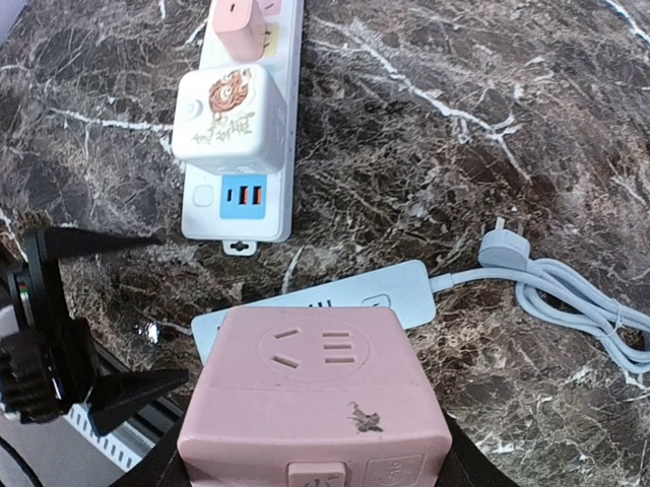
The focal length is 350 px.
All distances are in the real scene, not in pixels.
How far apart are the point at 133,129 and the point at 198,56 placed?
9.2 cm

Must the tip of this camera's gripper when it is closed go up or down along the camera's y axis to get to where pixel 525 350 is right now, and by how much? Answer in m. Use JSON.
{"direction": "down", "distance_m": 0.032}

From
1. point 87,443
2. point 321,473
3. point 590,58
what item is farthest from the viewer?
point 87,443

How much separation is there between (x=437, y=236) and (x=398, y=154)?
0.222 feet

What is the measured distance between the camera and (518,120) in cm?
23.7

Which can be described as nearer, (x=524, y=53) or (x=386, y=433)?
(x=386, y=433)

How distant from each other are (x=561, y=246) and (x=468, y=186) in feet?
0.305

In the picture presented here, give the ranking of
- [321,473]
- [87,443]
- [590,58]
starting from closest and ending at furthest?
[321,473], [590,58], [87,443]

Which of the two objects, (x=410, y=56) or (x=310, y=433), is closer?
(x=310, y=433)

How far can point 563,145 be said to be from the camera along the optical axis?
23.0 cm

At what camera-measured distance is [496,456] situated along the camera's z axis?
0.233 meters

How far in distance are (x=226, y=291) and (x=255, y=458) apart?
21.6 cm

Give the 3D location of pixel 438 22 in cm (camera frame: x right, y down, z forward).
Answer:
(10.6, -19.2, 24.7)

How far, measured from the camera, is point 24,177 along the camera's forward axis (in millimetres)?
313

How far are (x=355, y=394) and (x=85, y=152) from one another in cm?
35.5

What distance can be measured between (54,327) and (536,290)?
334mm

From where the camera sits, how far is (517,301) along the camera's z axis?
235 millimetres

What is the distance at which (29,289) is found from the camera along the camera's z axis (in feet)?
0.510

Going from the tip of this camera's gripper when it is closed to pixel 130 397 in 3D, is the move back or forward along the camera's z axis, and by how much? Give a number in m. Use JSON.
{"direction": "forward", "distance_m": 0.095}

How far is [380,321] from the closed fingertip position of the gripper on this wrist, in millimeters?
36

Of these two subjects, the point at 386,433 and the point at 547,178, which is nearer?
the point at 386,433

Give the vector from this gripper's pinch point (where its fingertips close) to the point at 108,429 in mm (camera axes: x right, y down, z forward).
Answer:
(-132, 66, 79)

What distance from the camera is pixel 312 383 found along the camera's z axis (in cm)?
7.7

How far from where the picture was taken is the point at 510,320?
23.6 cm

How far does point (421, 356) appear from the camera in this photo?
0.807 feet

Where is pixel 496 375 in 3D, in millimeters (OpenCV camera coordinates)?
(142, 104, 236)

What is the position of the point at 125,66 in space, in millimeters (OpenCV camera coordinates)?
(-197, -185, 292)
